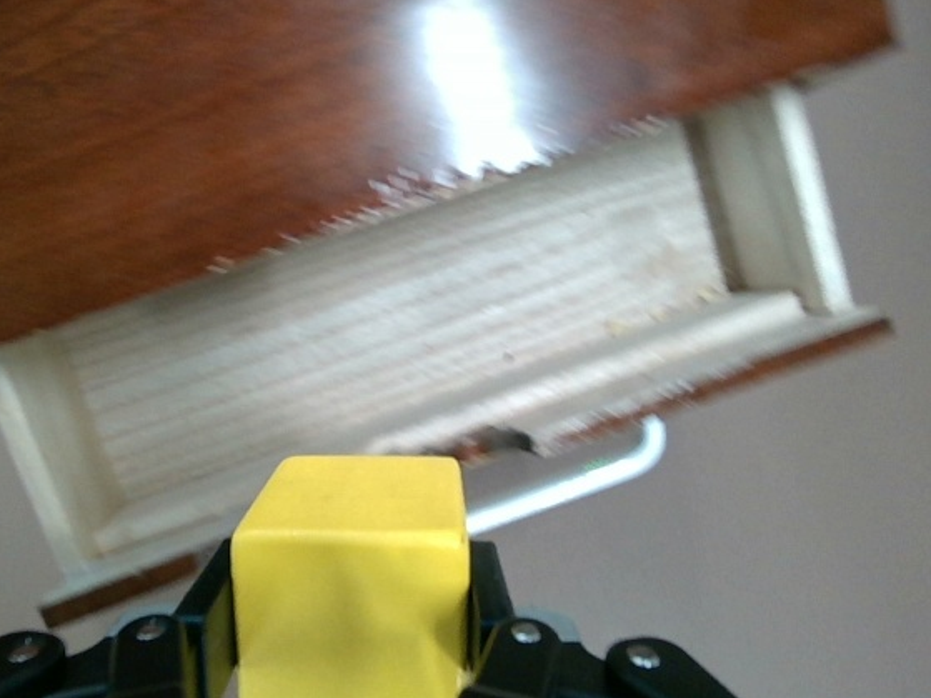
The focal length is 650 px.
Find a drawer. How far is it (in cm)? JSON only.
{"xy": [623, 280], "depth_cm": 30.2}
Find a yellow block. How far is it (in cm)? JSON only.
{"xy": [350, 547], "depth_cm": 13.3}
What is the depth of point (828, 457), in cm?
44.3
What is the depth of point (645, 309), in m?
0.304
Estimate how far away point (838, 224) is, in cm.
43.5
